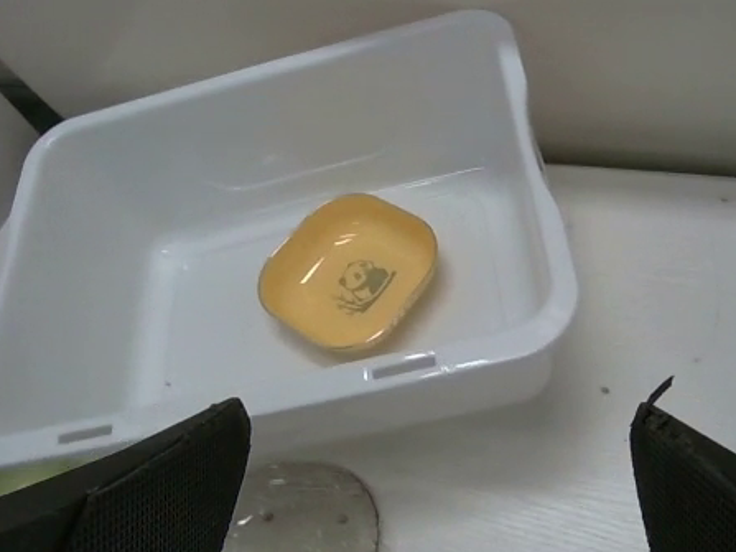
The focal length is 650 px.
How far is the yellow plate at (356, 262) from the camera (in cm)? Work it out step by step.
True size ≈ 14.1 cm
Edge pixels: (300, 333), (397, 208)
Apparent size = sqrt((397 - 300)^2 + (333 - 208)^2) = 158 px
Depth = focal length * true size / apparent size = 650 * 14.1 / 158 = 58.0 cm
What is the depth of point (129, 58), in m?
0.673
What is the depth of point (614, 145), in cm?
59.4
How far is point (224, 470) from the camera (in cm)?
13.5
